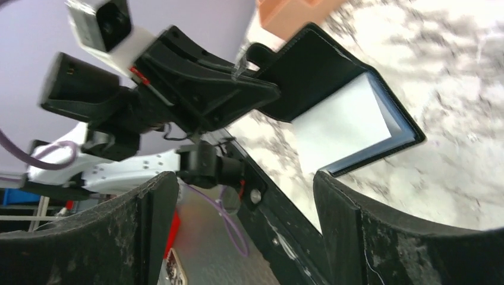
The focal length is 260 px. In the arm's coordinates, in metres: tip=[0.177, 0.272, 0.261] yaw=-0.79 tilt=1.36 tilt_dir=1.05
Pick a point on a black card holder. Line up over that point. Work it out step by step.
Black card holder: pixel (312, 67)
Where the gripper would land: (423, 206)
Offset right in the picture ≈ 0.007 m (as if seen from straight overhead; perspective puts the point's pixel left of the landing spot)
Offset up in the picture ≈ 0.100 m
Picture right, in the arm's axes = (cos(yaw), sin(yaw)) = (cos(-0.79), sin(-0.79)) = (0.704, -0.710)
Picture up, in the arm's axes = (-sin(yaw), cos(yaw)) = (0.710, 0.704)
Move = offset right × picture right + offset up × picture up = 0.007 × (0.704, -0.710) + 0.100 × (0.710, 0.704) = (0.076, 0.065) m
New position = tip + move = (0.177, 0.272) + (0.076, 0.065) = (0.253, 0.337) m
Length of the move = √(0.076² + 0.065²) = 0.100 m
Lined up before the move (within 0.02 m)? 0.100 ≥ 0.02, so no
